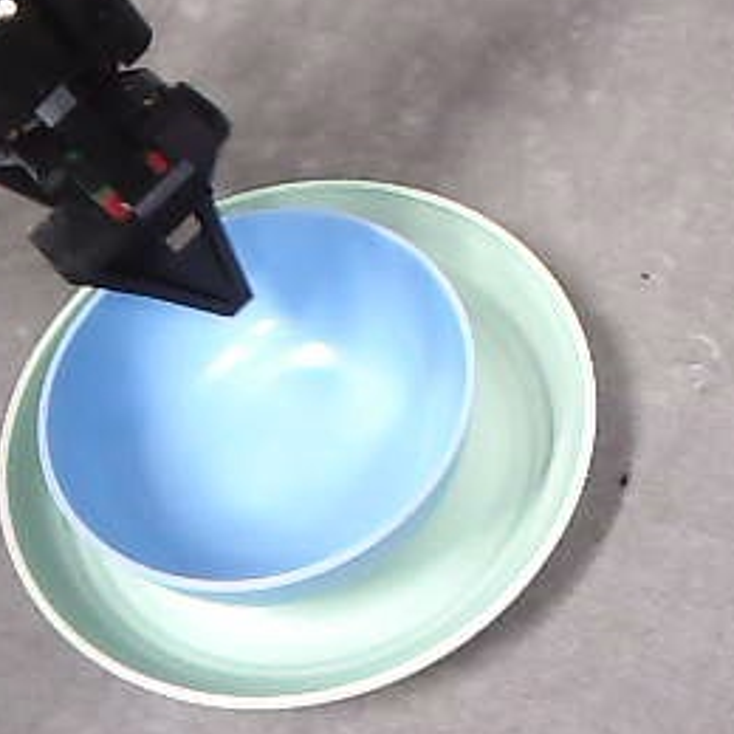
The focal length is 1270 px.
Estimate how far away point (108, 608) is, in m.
0.41
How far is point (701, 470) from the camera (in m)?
0.41
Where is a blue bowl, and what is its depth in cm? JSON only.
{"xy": [247, 453], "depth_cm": 44.0}
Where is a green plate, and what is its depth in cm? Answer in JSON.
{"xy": [410, 602], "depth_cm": 40.5}
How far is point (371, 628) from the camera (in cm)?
40.3
